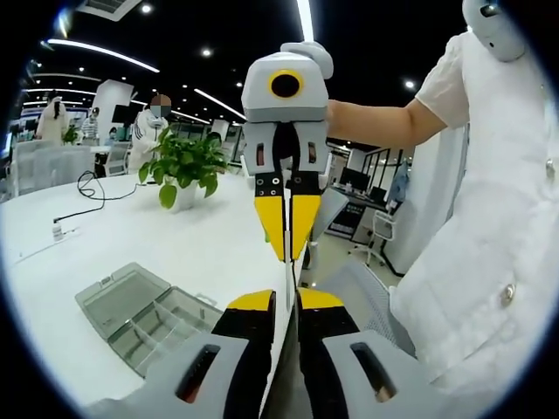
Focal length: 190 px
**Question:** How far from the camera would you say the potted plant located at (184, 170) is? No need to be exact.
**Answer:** About 585mm.

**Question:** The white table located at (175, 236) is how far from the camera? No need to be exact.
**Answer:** About 463mm.

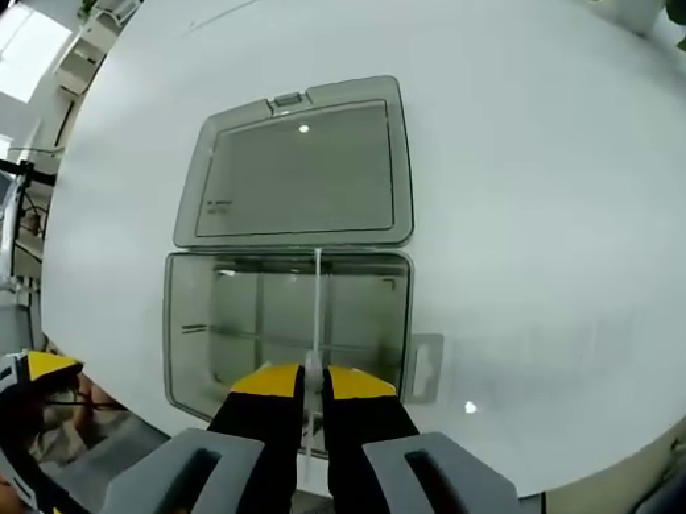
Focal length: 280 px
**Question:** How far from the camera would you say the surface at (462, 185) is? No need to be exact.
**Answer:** About 171mm.

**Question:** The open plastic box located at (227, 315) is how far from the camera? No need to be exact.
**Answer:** About 205mm.

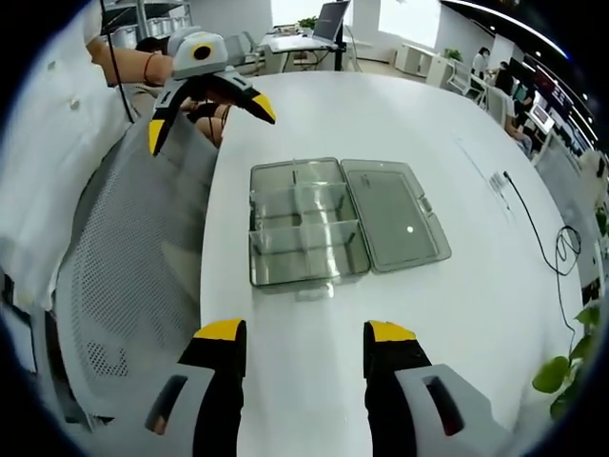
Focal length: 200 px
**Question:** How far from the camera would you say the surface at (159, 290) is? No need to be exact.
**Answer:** About 185mm.

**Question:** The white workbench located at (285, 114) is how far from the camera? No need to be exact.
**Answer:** About 413mm.

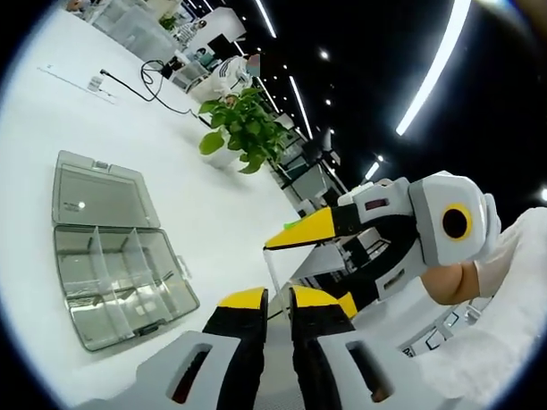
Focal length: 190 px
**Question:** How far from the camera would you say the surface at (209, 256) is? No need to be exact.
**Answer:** About 354mm.

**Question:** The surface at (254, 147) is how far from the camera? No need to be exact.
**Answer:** About 629mm.

